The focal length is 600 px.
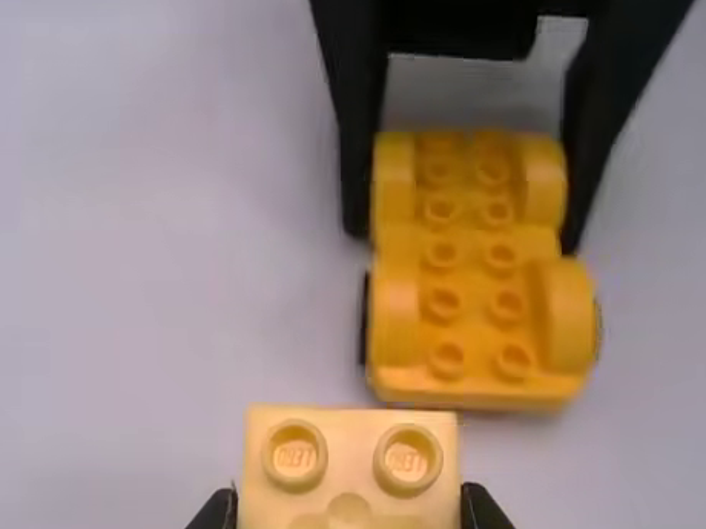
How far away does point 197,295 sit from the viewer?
19.1 centimetres

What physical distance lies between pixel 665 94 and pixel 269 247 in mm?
176

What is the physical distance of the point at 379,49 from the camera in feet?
0.616

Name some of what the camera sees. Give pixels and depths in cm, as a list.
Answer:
- yellow block (350, 525): 8.5 cm

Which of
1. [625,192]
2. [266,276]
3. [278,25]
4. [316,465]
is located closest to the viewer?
[316,465]

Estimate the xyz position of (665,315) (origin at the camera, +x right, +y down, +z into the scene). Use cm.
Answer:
(9.7, 1.6, 18.8)

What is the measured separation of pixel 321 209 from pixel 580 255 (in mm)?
89

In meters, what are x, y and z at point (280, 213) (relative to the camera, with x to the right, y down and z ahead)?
(-0.026, -0.018, 0.213)

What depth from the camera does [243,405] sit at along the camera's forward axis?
168 mm

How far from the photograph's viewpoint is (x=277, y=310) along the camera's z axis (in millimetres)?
188

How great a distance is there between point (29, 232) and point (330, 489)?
17.0 centimetres

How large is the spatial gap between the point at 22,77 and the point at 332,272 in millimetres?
175

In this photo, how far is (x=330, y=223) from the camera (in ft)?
0.690

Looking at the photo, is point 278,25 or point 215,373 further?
point 278,25

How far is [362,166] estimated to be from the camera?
18.1 centimetres

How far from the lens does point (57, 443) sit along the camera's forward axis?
0.525 feet

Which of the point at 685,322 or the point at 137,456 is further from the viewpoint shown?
the point at 685,322

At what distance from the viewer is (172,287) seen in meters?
0.193
